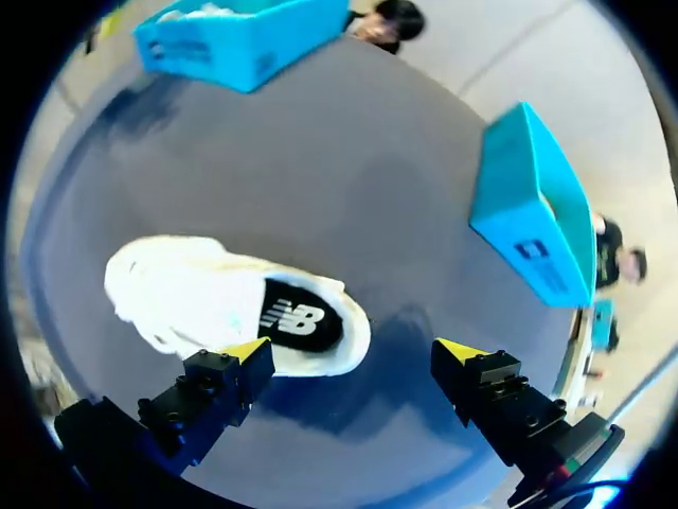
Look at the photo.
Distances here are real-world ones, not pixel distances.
How far is it from point (262,357) over to point (400,299)? Reply in plain English.
Approximately 0.211 meters.

How far is it from point (541,262) over to point (293,239)? Reply in plain English.
Approximately 0.405 meters.

How far is it from point (350,440) over to point (242,176)? Reply in plain English.
Approximately 0.374 meters.

How much more distant from the viewpoint is point (350,440) than point (262,357)? Reply in plain English.
0.139 meters, approximately.

For this image, determine the depth of point (400,299). Reply in plain English.
Roughly 0.278 meters.

